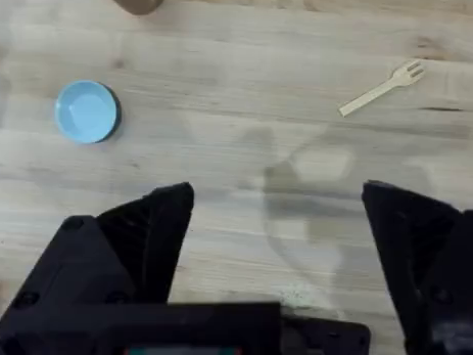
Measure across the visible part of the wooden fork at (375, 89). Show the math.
Real size ≈ 11.5 cm
Edges: (338, 108), (424, 65)
Size in the image = √((424 − 338)² + (108 − 65)²) = 96 px
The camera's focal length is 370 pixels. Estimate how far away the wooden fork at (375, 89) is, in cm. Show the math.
Depth = focal length × real size / size in the image = 370 × 11.5 / 96 = 44.3 cm
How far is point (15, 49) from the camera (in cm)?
48.0
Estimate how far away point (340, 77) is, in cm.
46.1
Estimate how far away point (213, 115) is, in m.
0.472
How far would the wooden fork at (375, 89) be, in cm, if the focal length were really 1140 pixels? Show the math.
Depth = focal length × real size / size in the image = 1140 × 11.5 / 96 = 136.6 cm
